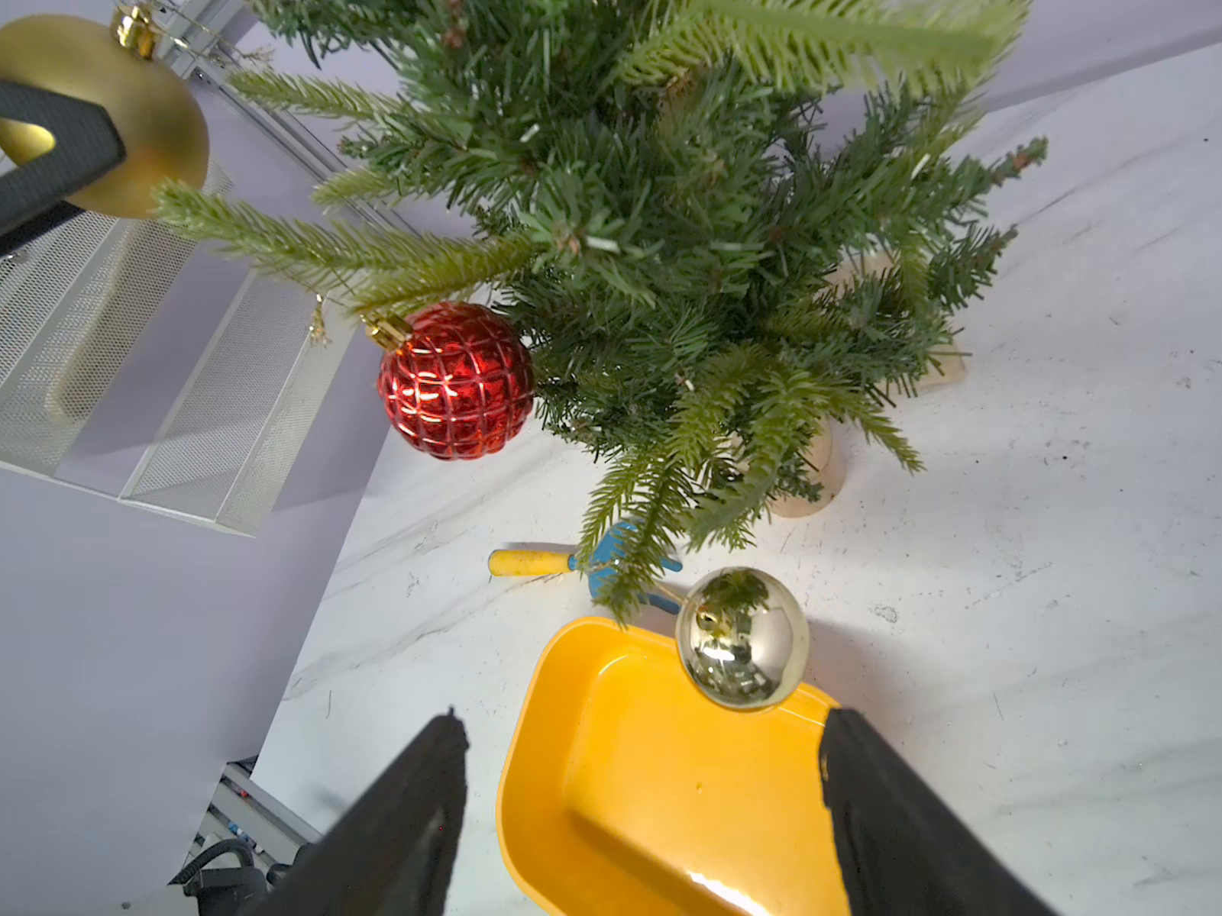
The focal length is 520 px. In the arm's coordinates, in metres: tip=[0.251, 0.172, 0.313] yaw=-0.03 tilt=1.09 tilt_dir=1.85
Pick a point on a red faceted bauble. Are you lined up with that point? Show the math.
Red faceted bauble: pixel (456, 383)
Going straight down, the gripper lands at: (890, 773)
Error right in the picture: about -0.075 m
Error up in the picture: about 0.106 m
Picture right, in the arm's axes = (cos(yaw), sin(yaw)) = (cos(-0.03), sin(-0.03)) = (1.000, -0.030)
Picture up, in the arm's axes = (-sin(yaw), cos(yaw)) = (0.030, 1.000)
Move = error right * picture right + error up * picture up = -0.075 * (1.000, -0.030) + 0.106 * (0.030, 1.000) = (-0.072, 0.108) m
Goal = tip + move = (0.251, 0.172) + (-0.072, 0.108) = (0.179, 0.280) m
Distance to move = sqrt((-0.072)^2 + 0.108^2) = 0.130 m
Lined up (within 0.02 m)? 0.130 >= 0.02, so no
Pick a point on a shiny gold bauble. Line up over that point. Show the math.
Shiny gold bauble: pixel (53, 52)
Going straight down, the gripper lands at: (890, 773)
Error right in the picture: about -0.150 m
Error up in the picture: about 0.180 m
Picture right, in the arm's axes = (cos(yaw), sin(yaw)) = (cos(-0.03), sin(-0.03)) = (1.000, -0.030)
Picture up, in the arm's axes = (-sin(yaw), cos(yaw)) = (0.030, 1.000)
Move = error right * picture right + error up * picture up = -0.150 * (1.000, -0.030) + 0.180 * (0.030, 1.000) = (-0.145, 0.184) m
Goal = tip + move = (0.251, 0.172) + (-0.145, 0.184) = (0.106, 0.356) m
Distance to move = sqrt((-0.145)^2 + 0.184^2) = 0.234 m
Lined up to begin with (within 0.02 m)? 0.234 >= 0.02, so no
